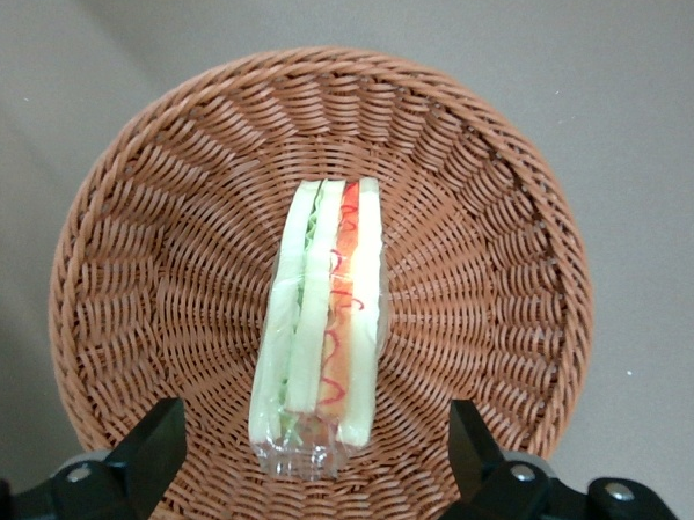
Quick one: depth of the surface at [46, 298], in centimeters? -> 29.3
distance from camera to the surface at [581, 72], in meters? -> 0.286
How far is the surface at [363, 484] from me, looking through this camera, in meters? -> 0.278
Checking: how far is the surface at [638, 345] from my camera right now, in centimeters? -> 29.9
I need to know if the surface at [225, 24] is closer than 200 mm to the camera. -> no
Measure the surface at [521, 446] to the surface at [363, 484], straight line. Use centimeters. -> 9.9
